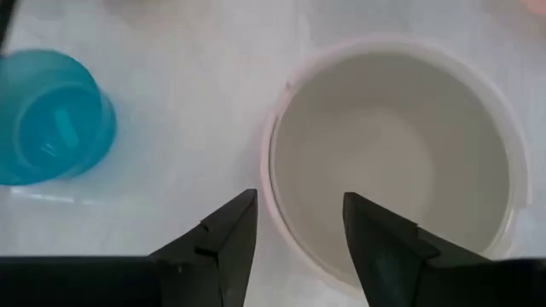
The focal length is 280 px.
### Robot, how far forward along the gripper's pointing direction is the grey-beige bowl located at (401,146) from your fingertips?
14.9 cm

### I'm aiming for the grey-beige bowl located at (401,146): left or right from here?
Right

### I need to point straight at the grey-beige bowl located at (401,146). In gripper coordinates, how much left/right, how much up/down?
Right: 10.8 cm / down: 2.7 cm

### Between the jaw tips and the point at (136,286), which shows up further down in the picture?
The point at (136,286)

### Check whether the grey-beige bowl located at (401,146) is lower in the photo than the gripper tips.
No

